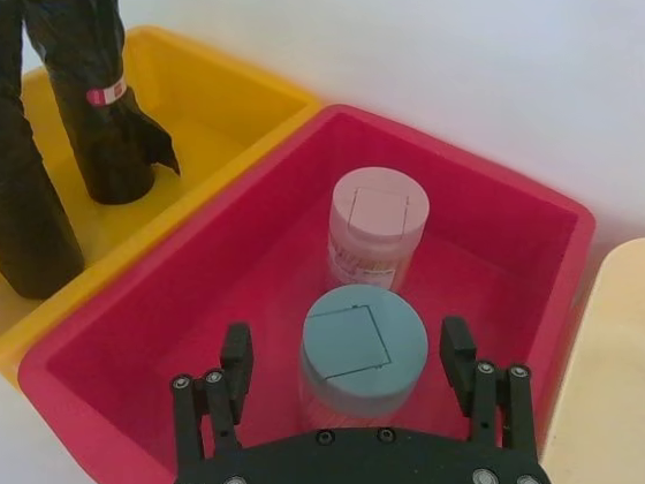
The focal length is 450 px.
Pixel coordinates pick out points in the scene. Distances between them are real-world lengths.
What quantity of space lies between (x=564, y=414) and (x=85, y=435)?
0.237 meters

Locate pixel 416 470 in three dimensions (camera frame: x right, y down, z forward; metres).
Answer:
(0.021, 0.051, 0.101)

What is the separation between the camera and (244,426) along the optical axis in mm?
234

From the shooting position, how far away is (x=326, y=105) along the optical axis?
1.013ft

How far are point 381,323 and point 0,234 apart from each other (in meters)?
0.196

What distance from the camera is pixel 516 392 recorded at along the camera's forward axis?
0.455 feet

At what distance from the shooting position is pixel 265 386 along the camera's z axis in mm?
247

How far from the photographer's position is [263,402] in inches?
9.51

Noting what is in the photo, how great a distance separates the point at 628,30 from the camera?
0.206 metres

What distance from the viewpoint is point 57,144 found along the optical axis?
32.9 cm

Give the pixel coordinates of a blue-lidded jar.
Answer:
(363, 326)

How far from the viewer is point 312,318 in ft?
0.591

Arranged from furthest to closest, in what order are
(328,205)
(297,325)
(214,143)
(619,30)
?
(214,143), (328,205), (297,325), (619,30)

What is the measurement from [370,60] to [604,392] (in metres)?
0.246

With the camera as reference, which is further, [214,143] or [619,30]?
[214,143]

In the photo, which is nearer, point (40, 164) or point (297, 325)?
point (40, 164)

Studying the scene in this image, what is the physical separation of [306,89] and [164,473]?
266mm

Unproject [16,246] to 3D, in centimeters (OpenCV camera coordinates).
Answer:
(-16.0, 0.2, 23.7)
